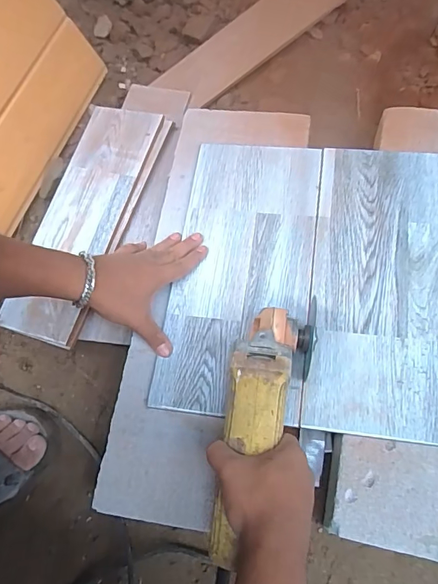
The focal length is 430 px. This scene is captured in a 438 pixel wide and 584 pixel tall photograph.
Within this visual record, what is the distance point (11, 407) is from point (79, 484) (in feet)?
0.474

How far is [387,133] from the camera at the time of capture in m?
0.655

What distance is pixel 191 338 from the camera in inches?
21.41

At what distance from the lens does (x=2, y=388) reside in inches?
24.23

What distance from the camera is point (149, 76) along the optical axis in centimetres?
86.2

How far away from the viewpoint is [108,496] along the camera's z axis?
48.2cm

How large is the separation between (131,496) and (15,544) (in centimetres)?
17.7

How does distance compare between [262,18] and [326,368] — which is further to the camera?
[262,18]

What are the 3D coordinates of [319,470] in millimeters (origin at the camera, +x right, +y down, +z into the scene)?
(130, 233, 544)

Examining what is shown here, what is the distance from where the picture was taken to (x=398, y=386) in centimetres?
48.9

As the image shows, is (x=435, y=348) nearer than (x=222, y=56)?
Yes

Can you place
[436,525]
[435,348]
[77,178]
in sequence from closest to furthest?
[436,525] → [435,348] → [77,178]

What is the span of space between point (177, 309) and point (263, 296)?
11.3 cm

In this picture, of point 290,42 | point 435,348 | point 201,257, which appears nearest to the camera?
point 435,348

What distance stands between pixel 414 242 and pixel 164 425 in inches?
15.58

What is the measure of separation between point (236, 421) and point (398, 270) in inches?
11.45

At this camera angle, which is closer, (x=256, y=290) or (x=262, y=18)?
(x=256, y=290)

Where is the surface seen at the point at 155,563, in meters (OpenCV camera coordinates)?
(-0.078, 0.331, 0.509)

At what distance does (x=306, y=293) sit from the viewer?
54.8cm

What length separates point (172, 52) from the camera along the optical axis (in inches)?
34.22

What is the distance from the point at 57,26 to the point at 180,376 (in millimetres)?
630

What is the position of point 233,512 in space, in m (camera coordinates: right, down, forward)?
(0.012, 0.189, 0.358)

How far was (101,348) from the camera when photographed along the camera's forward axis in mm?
642
